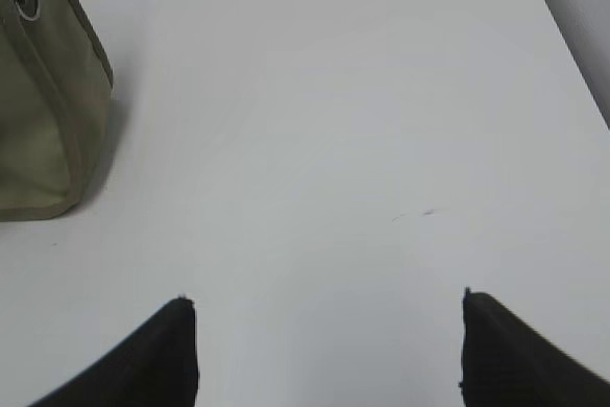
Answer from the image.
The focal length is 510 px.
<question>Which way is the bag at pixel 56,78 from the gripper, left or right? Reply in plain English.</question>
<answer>The lateral correction needed for the bag at pixel 56,78 is to the left.</answer>
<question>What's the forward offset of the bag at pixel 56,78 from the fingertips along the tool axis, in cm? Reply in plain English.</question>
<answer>The forward distance from the fingertips along the gripper's axis to the bag at pixel 56,78 is 29.9 centimeters.</answer>
